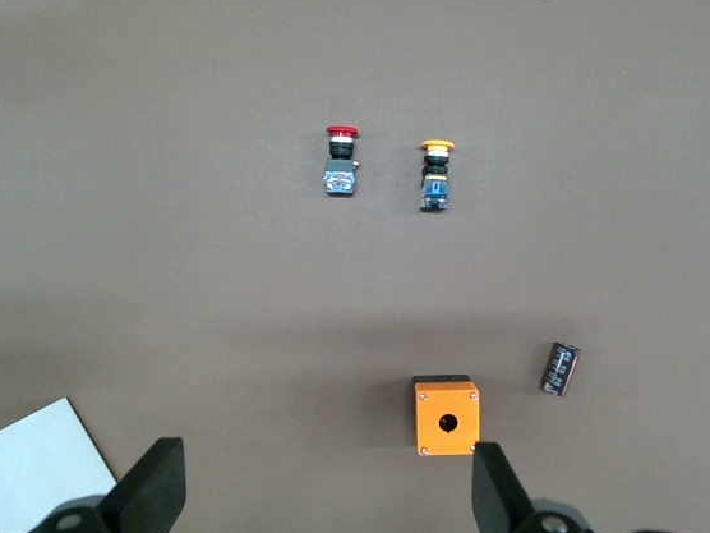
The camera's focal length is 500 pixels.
camera to the spot at pixel <559, 100> distance pls
=> 23.3 inches
does the spot at pixel <31, 161> sit further than 50 inches away from the lens
=> No
Give the 3D distance separating the spot at pixel <588, 173> and the spot at pixel <559, 100>.
=> 3.7 inches
How far back from the lens is the spot at pixel <378, 133>?
=> 23.8 inches
